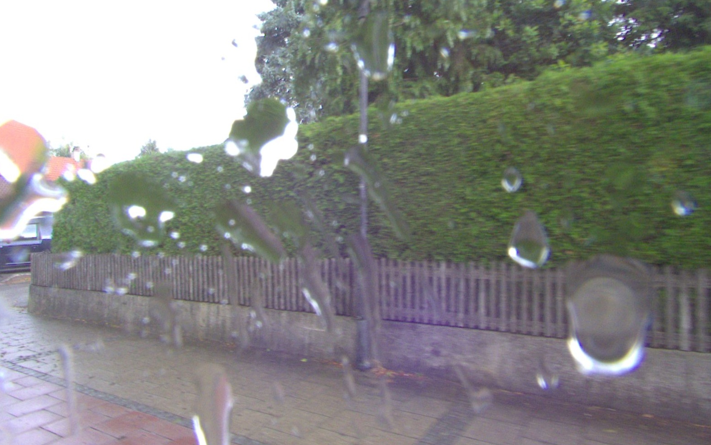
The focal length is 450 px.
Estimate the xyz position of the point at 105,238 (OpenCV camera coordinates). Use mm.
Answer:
(-4068, 249, 7146)

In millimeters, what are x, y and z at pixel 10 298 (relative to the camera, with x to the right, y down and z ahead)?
(-7893, 1677, 9960)

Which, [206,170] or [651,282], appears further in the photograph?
[206,170]

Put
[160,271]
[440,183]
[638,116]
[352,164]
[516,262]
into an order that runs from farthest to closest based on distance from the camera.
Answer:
[160,271] > [352,164] > [440,183] > [516,262] > [638,116]

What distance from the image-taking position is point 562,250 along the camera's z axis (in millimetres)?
3557

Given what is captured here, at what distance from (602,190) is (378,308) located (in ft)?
8.40

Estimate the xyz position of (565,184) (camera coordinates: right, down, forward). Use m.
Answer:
(1.65, -0.28, 3.56)

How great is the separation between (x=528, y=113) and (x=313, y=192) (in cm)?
227

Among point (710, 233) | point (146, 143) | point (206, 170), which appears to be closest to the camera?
point (710, 233)

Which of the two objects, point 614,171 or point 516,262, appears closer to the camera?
point 614,171

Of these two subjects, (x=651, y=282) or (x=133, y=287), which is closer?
(x=651, y=282)

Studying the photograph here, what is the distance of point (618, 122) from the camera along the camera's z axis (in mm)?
3370

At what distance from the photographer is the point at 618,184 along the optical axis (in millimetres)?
3354

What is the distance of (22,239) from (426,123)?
1483 centimetres

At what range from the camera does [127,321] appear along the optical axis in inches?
259

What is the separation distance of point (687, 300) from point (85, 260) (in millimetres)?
8053

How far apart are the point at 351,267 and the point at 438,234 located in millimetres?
1017

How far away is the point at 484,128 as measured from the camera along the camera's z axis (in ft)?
12.8

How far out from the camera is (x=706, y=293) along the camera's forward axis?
10.2 feet

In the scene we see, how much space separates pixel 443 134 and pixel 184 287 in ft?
13.2

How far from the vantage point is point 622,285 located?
3.36m

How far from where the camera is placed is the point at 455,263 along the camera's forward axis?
4.01 m

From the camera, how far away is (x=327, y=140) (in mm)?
4820
